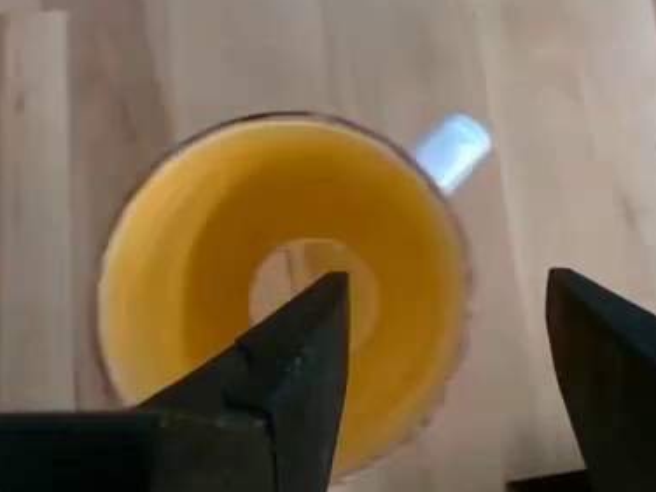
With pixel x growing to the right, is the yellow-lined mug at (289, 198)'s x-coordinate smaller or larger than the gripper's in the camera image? smaller
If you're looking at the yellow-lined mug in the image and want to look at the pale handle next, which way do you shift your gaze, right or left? right
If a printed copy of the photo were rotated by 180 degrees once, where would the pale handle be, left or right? left
